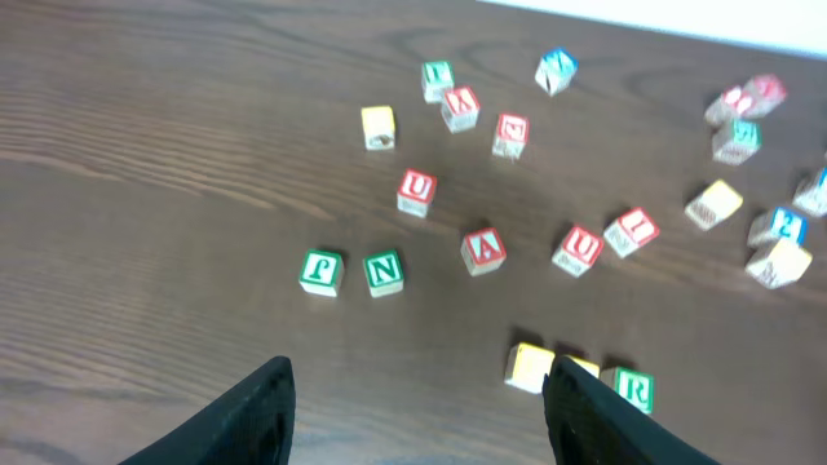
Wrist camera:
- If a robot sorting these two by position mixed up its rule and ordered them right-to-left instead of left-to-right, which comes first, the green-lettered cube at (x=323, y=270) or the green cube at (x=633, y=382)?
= the green cube
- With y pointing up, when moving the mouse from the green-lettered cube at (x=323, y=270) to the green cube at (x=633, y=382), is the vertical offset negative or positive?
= negative
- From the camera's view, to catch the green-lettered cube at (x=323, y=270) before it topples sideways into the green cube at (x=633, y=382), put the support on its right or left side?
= right
